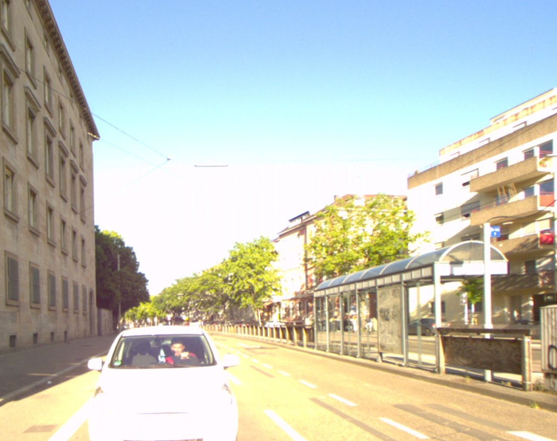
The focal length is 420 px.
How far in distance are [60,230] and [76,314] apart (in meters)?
7.01

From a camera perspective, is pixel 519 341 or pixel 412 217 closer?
pixel 519 341

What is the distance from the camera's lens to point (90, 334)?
33557 mm

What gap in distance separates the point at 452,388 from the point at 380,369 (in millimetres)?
3185

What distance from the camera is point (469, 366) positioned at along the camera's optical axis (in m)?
9.50

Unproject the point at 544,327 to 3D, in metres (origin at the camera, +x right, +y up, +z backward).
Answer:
(4.17, -1.84, -8.02)

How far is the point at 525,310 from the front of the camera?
37571 millimetres

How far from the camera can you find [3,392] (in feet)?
26.6

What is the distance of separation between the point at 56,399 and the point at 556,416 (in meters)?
8.93

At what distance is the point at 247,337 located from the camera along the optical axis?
32.2 m

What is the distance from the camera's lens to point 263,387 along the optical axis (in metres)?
9.84

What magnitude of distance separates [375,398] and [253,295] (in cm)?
6039

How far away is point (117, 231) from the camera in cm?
5955

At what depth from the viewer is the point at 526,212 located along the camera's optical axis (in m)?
37.4

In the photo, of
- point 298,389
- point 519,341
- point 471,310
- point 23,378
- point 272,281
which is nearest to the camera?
point 519,341

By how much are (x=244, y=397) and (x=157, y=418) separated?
5080 millimetres

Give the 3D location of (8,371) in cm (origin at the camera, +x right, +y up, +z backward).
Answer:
(-845, -451, -1119)

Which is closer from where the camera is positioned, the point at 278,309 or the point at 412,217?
the point at 412,217

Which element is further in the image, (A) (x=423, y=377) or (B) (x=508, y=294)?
(B) (x=508, y=294)

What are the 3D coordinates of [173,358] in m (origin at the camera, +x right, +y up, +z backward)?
(-1.45, -1.86, -5.55)

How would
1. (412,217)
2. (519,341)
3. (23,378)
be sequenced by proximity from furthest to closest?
(412,217) > (23,378) > (519,341)

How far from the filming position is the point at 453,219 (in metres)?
44.8

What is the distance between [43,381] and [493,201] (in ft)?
130
